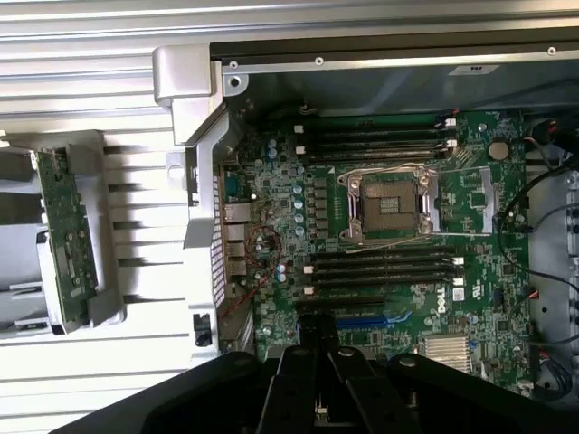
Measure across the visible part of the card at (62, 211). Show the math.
Real size: about 16.0 cm
Edge pixels: (51, 149), (82, 323)
Size in pixels = sqrt((82 - 51)^2 + (323 - 149)^2) = 177 px
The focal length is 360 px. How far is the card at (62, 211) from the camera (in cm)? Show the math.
Distance from the camera = focal length * real size / size in pixels = 360 * 16.0 / 177 = 32.5 cm
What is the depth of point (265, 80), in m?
0.228
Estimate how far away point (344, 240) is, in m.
0.361
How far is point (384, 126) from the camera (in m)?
0.356
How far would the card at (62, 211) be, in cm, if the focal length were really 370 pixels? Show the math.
Distance from the camera = focal length * real size / size in pixels = 370 * 16.0 / 177 = 33.4 cm
